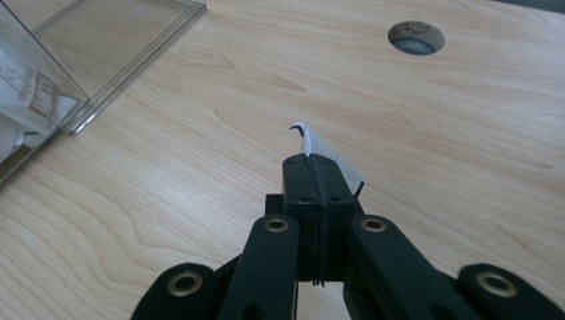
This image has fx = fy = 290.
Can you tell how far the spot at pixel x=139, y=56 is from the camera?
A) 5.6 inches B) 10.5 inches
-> B
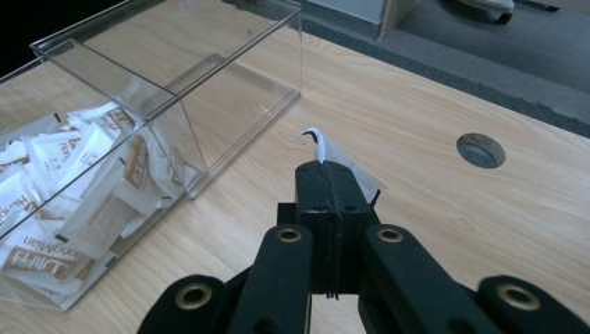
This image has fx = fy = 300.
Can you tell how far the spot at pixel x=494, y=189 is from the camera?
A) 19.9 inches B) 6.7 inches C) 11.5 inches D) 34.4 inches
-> C
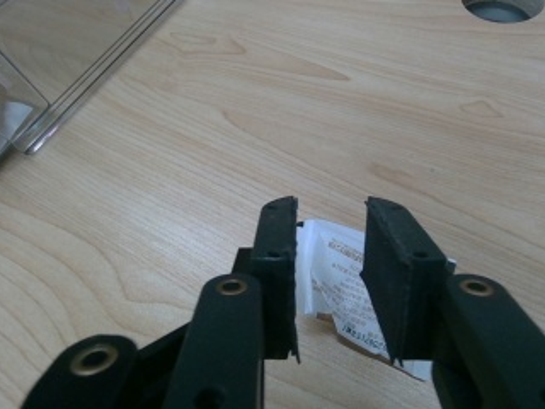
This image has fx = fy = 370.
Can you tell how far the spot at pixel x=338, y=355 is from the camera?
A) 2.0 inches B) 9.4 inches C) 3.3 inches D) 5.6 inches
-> D
